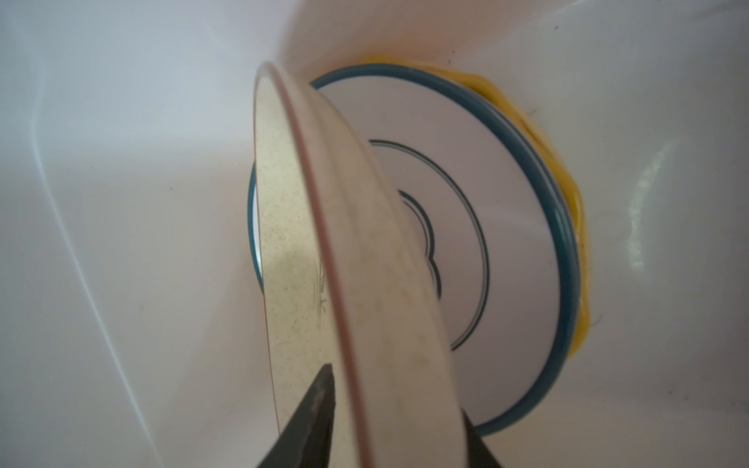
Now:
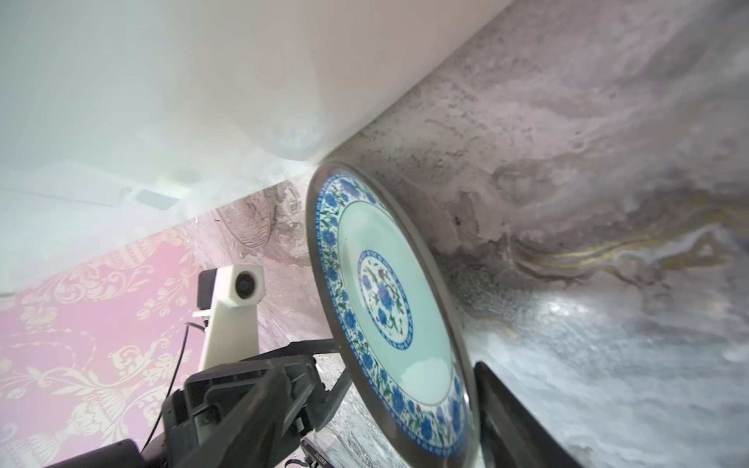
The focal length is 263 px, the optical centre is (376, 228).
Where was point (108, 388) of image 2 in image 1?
out of view
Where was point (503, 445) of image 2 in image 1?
on the gripper
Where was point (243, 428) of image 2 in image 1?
on the gripper
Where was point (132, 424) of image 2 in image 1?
out of view
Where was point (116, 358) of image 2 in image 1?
out of view
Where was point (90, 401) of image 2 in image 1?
out of view
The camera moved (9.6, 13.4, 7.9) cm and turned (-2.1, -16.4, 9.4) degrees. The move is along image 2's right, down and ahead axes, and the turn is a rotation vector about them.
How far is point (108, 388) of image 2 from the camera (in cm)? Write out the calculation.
In image 1: out of view, so can't triangulate
Estimated depth ≈ 57.3 cm
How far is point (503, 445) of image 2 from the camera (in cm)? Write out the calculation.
In image 1: it moves with the camera, so can't triangulate
Estimated depth ≈ 6.0 cm
